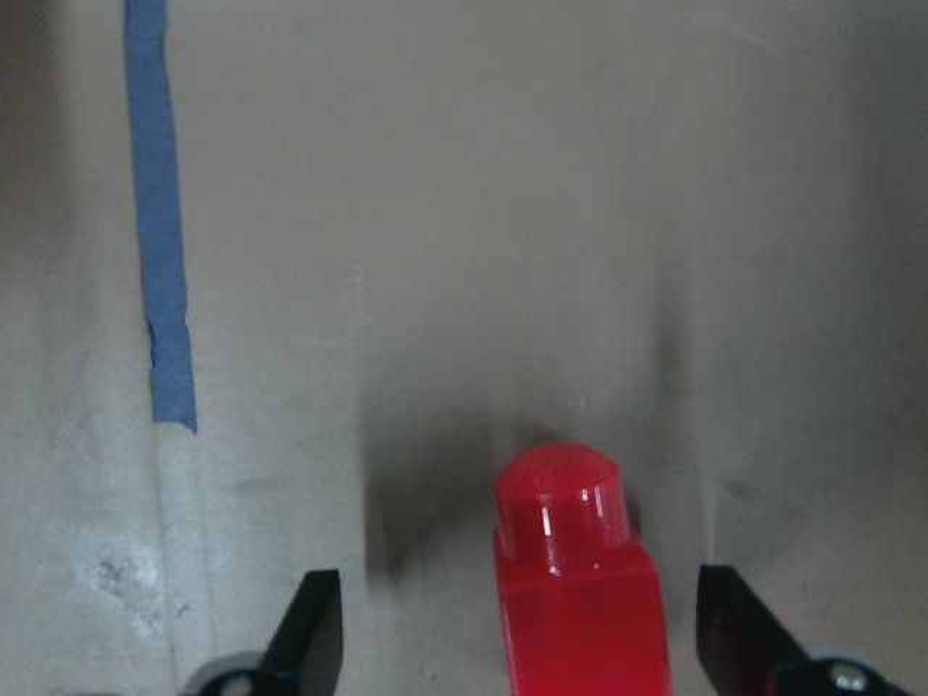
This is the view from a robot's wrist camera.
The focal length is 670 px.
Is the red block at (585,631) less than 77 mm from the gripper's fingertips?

yes

